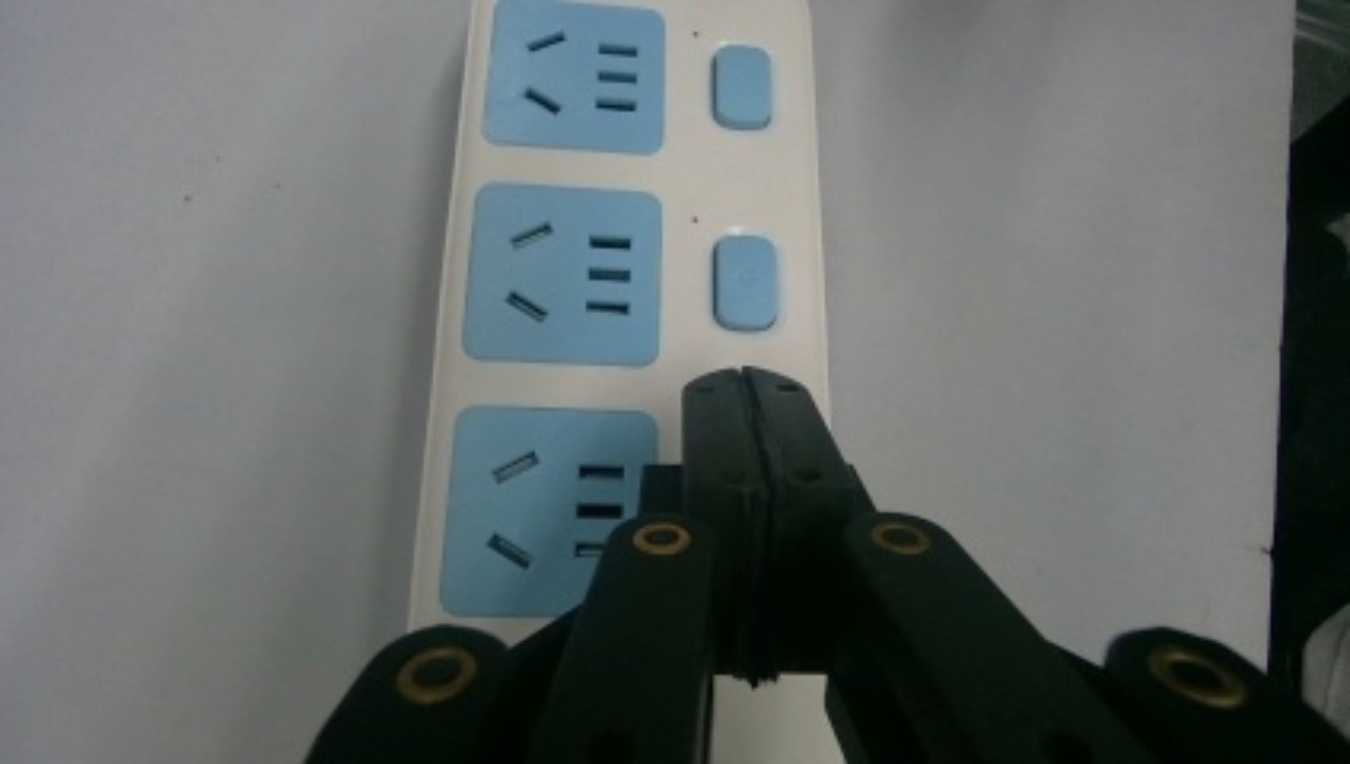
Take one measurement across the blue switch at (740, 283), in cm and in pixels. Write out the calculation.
True size ≈ 1.1 cm
Opposite edges: (714, 283), (775, 283)
Apparent size = 775 − 714 = 61 px
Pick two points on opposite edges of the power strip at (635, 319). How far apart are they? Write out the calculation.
True size ≈ 7.0 cm
Opposite edges: (440, 300), (827, 338)
Apparent size = √((827 − 440)² + (338 − 300)²) = 389 px
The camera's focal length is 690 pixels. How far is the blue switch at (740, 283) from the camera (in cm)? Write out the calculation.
Depth = focal length × true size / apparent size = 690 × 1.1 / 61 = 12.4 cm
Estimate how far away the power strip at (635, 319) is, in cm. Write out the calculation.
Depth = focal length × true size / apparent size = 690 × 7.0 / 389 = 12.4 cm
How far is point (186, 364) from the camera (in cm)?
14.5
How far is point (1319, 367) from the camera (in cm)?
27.1
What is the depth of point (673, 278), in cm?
12.7
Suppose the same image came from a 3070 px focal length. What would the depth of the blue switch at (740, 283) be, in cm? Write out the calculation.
Depth = focal length × true size / apparent size = 3070 × 1.1 / 61 = 55.4 cm
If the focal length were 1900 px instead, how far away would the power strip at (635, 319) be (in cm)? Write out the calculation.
Depth = focal length × true size / apparent size = 1900 × 7.0 / 389 = 34.2 cm
